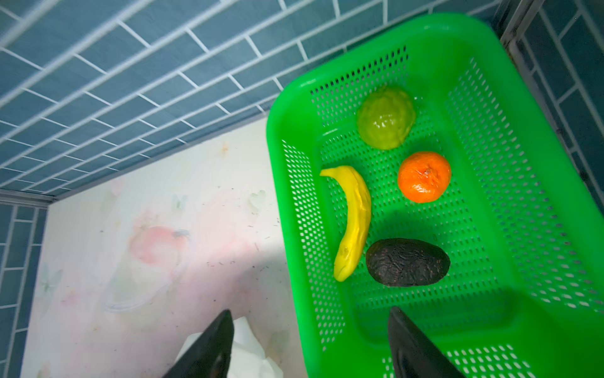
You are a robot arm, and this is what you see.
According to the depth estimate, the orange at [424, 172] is 258 mm from the camera.
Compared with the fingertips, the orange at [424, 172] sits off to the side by 146 mm to the right.
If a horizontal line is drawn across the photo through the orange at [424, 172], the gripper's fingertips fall below it.
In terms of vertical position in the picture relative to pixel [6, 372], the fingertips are further up.
